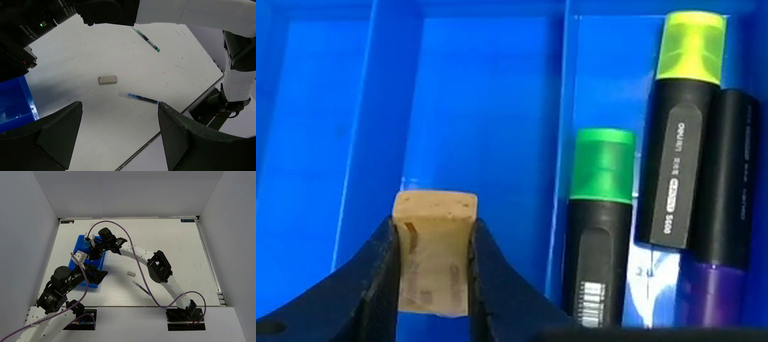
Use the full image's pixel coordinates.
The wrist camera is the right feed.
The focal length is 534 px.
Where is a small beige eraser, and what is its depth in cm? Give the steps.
Position in the image: (434, 245)
Edges: (426, 313), (436, 192)
Size in the image = √((436 - 426)² + (313 - 192)²) = 121 px
Real size ≈ 3.2 cm
Depth = focal length · real size / size in the image = 534 · 3.2 / 121 = 14.1 cm
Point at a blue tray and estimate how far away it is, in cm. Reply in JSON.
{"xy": [296, 109], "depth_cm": 29.0}
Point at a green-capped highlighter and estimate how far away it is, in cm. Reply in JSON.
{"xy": [604, 225], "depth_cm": 22.1}
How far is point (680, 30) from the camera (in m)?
0.232
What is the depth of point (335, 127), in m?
0.283
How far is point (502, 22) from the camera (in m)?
0.271
